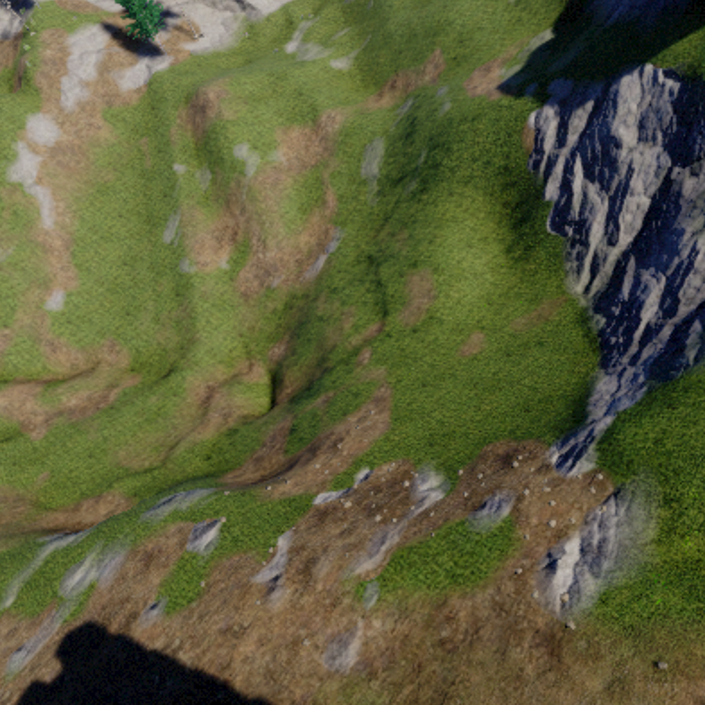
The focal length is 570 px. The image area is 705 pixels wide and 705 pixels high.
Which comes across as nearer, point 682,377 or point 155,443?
point 682,377

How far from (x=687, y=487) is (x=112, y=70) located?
64.6 metres

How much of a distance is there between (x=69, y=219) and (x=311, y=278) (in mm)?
25431

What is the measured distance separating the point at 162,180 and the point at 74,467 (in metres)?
27.8

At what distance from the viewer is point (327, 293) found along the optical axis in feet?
138

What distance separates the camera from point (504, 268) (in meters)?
34.5

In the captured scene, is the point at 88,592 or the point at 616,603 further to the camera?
the point at 88,592

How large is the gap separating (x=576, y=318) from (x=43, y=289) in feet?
147

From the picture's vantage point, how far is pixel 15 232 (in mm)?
54965

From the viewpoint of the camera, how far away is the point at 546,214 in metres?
33.4

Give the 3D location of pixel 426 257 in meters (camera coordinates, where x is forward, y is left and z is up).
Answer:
(36.99, -4.90, 5.99)

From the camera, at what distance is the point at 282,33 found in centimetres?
6308

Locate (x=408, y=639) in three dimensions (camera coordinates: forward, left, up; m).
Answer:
(18.09, -1.86, -9.40)

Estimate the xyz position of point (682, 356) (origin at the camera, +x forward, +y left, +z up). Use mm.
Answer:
(20285, -12386, -162)

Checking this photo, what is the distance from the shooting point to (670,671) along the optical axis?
1324 centimetres

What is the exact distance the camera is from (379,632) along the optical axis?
18.8m

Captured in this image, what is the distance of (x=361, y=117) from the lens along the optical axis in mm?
49450

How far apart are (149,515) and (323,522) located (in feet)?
33.2

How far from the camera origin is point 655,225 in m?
27.1

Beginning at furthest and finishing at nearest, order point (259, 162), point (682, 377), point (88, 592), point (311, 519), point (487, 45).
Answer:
point (259, 162) > point (487, 45) > point (88, 592) > point (311, 519) > point (682, 377)

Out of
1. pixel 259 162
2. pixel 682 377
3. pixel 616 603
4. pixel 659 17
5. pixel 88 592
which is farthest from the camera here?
pixel 259 162

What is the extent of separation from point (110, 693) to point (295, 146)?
42693mm

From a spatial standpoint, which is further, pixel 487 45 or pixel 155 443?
pixel 487 45
